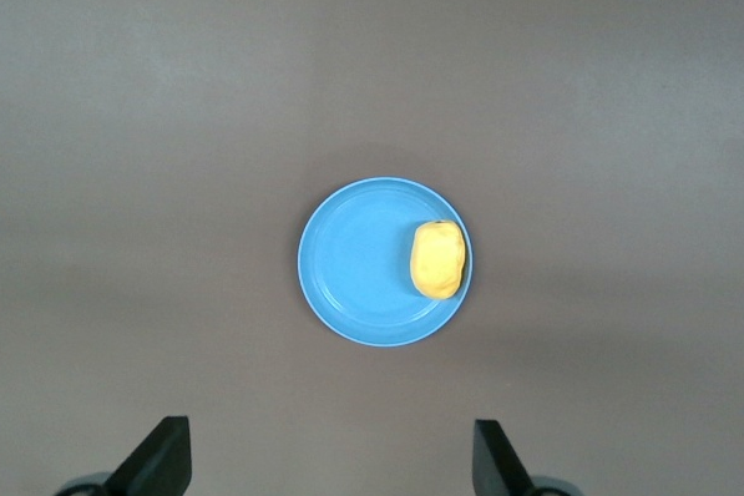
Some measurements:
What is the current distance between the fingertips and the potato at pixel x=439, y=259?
0.377 meters
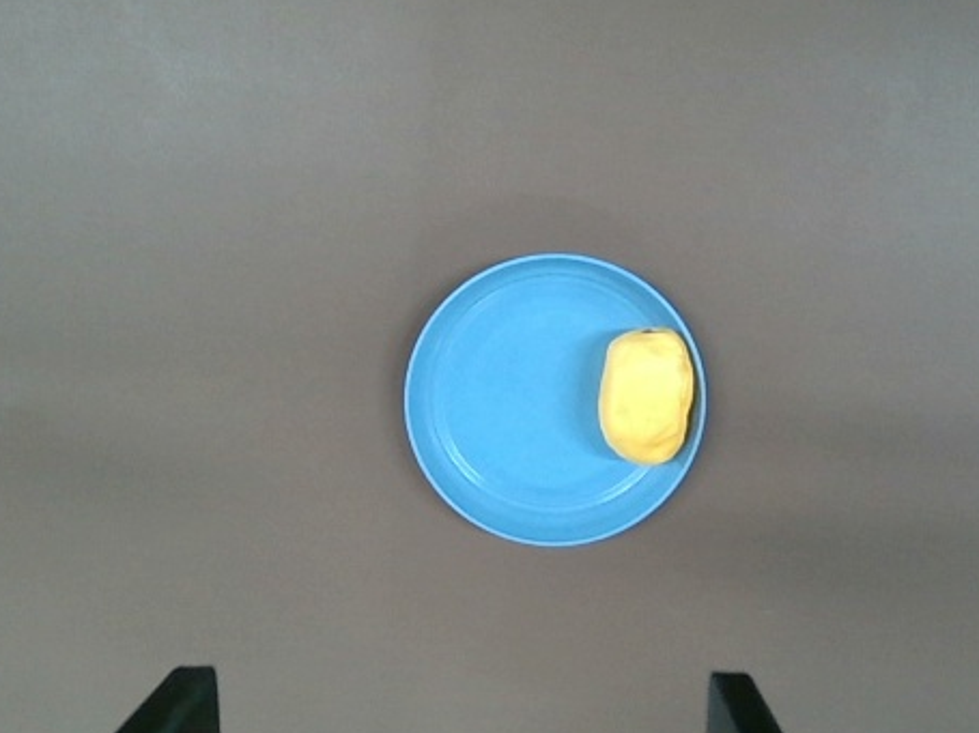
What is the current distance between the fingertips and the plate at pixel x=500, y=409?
0.412 meters
